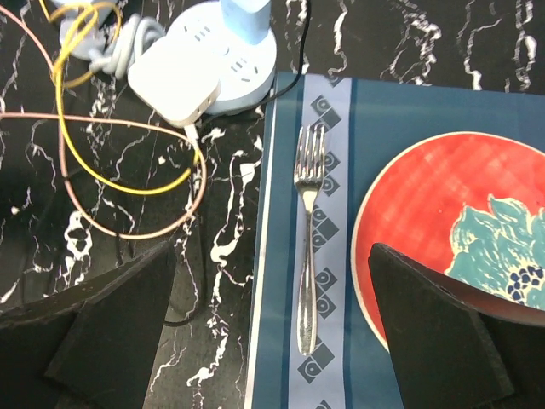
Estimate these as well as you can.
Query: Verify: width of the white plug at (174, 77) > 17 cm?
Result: no
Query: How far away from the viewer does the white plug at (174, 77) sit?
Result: It's roughly 27.2 cm from the lens.
